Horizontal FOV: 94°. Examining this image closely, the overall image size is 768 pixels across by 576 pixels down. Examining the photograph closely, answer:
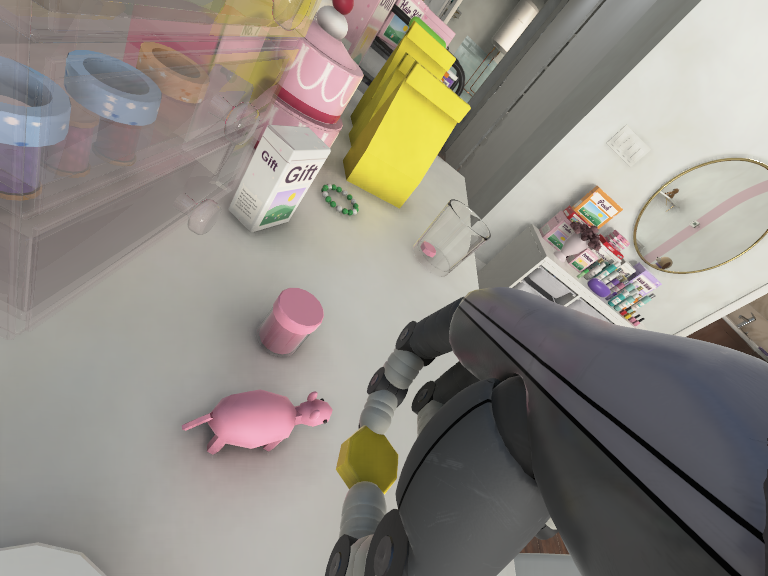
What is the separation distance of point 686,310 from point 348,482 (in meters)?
3.132

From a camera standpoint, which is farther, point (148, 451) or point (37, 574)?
point (148, 451)

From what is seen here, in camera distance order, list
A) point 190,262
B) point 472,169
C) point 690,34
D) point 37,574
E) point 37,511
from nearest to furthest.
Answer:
point 37,574, point 37,511, point 190,262, point 690,34, point 472,169

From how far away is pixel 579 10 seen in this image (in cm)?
322.7

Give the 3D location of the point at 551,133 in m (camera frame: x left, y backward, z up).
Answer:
(-1.007, -2.145, 0.929)

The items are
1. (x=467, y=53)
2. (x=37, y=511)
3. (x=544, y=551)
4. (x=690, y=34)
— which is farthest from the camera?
(x=467, y=53)

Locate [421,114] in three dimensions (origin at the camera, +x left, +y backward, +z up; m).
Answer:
(-0.057, -0.539, 0.262)

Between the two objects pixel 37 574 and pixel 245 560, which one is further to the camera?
pixel 245 560

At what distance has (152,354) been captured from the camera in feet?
0.745

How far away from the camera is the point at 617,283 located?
211.8cm

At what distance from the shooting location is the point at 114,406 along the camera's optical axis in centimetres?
19.8

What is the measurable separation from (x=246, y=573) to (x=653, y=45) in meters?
2.435

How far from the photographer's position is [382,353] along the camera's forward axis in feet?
1.175

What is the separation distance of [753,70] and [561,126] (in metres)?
0.821

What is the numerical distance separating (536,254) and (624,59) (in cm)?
111.0

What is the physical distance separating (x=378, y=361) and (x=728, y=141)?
2508mm

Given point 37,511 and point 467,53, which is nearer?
point 37,511

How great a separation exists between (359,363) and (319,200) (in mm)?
248

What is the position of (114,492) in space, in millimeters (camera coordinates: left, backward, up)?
(133, -175, -101)

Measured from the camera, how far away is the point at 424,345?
15.0 centimetres

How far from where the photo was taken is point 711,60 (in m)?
1.694

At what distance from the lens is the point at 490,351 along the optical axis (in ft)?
0.295

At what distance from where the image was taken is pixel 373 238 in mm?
501
